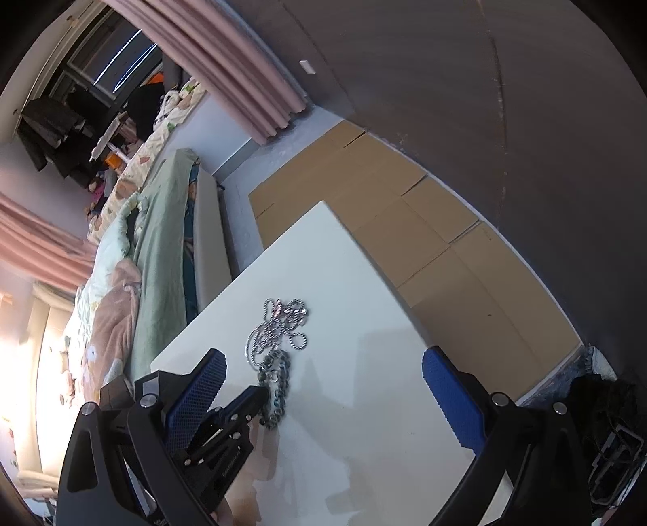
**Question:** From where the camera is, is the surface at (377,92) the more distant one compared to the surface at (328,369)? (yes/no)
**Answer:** Yes.

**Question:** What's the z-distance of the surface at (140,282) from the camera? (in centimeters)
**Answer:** The surface at (140,282) sits about 58.5 centimeters away.

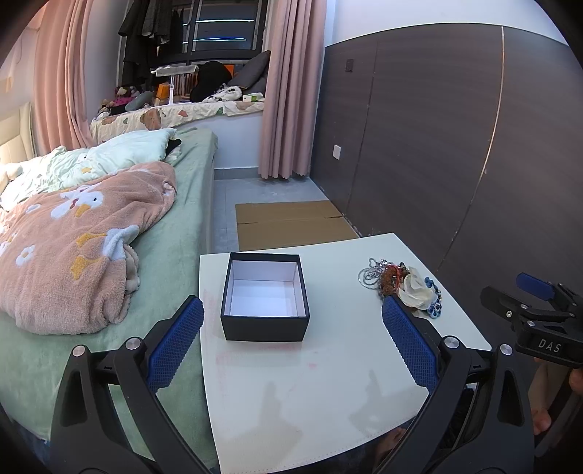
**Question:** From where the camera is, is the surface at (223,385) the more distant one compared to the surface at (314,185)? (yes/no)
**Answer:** No.

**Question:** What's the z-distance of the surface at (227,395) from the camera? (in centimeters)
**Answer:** The surface at (227,395) sits about 20.3 centimeters away.

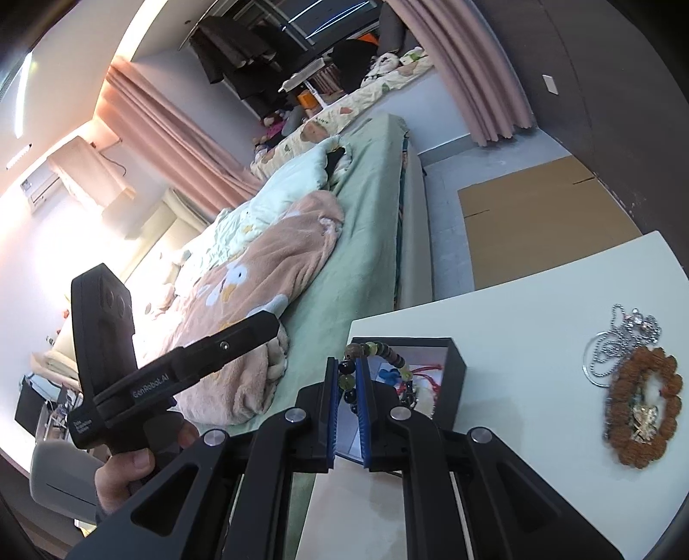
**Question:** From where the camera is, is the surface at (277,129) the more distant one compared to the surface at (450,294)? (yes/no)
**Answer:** Yes.

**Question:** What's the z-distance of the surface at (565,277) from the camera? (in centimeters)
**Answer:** The surface at (565,277) sits about 20.7 centimeters away.

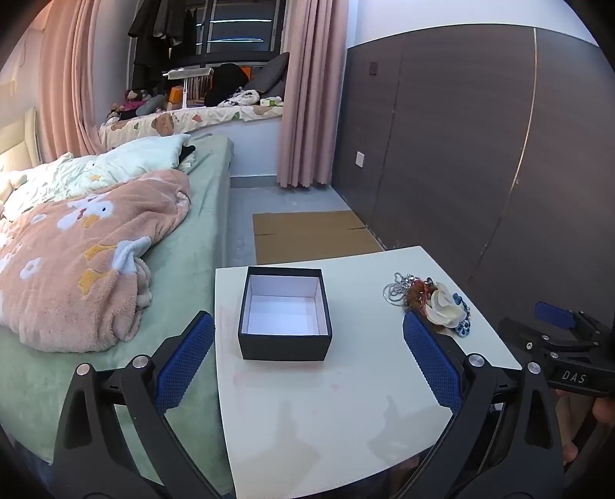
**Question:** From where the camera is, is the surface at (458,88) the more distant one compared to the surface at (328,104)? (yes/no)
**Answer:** No.

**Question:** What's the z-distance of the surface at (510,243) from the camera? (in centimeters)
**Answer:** The surface at (510,243) sits about 53.8 centimeters away.

